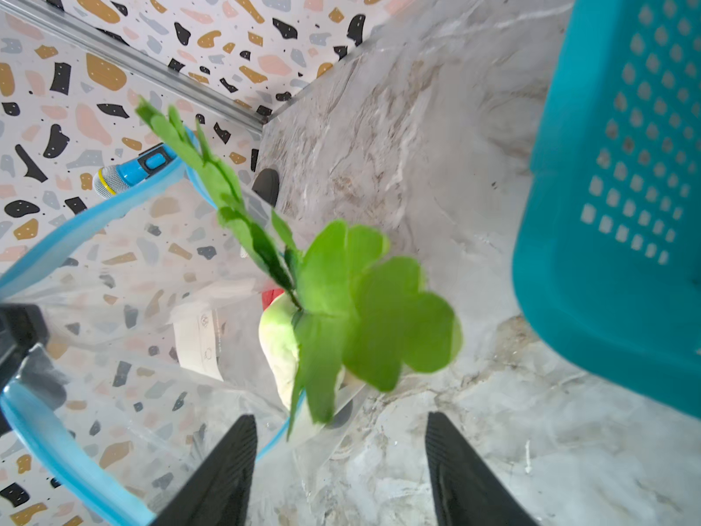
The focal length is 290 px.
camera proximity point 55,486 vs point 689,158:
Point 689,158.
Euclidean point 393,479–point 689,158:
286 mm.
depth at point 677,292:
154 mm.
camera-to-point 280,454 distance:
404 mm.
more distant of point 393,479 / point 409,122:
Point 409,122.
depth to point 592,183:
119 mm.
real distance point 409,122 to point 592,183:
240 mm.
